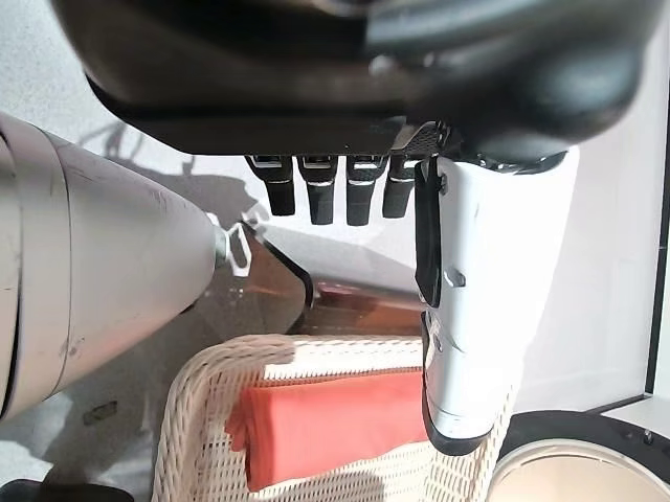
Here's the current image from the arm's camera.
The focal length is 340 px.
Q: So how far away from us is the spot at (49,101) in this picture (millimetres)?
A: Approximately 459 millimetres.
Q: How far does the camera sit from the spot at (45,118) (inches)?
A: Looks like 18 inches.
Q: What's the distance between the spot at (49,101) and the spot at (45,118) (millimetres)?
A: 24 millimetres
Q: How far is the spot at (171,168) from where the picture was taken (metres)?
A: It's about 0.54 metres away.
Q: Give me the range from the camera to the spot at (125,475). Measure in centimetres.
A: It's about 49 centimetres away.
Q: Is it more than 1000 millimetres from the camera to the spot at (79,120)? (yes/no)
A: no
